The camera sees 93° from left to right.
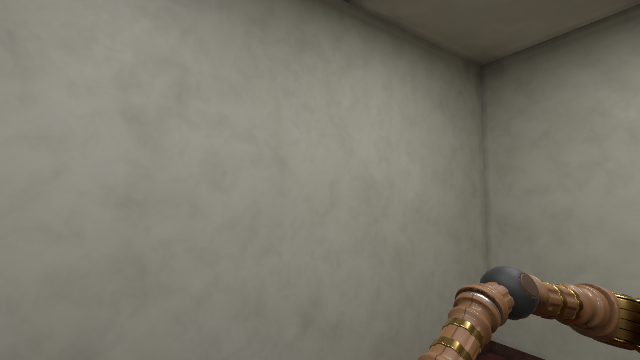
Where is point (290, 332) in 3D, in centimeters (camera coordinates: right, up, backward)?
(-16.0, -82.9, -167.1)

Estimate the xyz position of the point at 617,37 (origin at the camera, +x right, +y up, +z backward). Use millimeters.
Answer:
(2052, 983, -2121)

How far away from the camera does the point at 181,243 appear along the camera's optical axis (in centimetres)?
140.9

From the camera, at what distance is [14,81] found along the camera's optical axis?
3.742ft

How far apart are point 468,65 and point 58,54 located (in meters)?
2.95

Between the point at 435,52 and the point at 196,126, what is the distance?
2.07 m

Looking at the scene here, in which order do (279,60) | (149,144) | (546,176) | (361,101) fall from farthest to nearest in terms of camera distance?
(546,176)
(361,101)
(279,60)
(149,144)

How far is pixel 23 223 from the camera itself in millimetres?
1126

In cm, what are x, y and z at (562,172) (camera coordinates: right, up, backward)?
(184.0, 5.7, -233.3)

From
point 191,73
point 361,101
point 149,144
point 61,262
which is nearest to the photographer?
point 61,262

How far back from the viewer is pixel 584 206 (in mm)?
2208

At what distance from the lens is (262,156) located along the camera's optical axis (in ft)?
5.44

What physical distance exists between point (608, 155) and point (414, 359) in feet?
6.41

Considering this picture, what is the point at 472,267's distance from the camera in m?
2.64

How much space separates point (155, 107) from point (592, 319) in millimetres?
1619

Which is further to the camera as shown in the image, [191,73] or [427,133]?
[427,133]

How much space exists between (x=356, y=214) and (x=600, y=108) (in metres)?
1.90

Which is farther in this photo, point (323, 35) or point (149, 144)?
point (323, 35)

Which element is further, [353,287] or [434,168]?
[434,168]

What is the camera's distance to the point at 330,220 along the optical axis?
186.8 centimetres

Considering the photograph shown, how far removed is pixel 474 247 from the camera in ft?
8.77

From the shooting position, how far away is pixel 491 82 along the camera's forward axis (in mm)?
2838

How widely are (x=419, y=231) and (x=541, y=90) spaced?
1.54 metres
